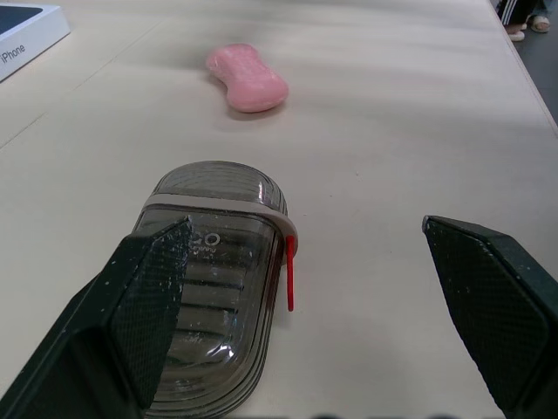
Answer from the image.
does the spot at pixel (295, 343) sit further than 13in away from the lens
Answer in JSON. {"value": false}
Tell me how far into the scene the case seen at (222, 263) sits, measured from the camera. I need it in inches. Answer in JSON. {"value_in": 5.1}
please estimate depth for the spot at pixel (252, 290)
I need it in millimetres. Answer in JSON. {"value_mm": 124}
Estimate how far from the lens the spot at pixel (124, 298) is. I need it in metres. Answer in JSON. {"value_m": 0.061}
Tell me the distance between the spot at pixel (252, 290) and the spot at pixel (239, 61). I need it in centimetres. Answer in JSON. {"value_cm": 21.5}
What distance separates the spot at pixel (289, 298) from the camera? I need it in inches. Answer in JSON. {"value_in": 5.4}
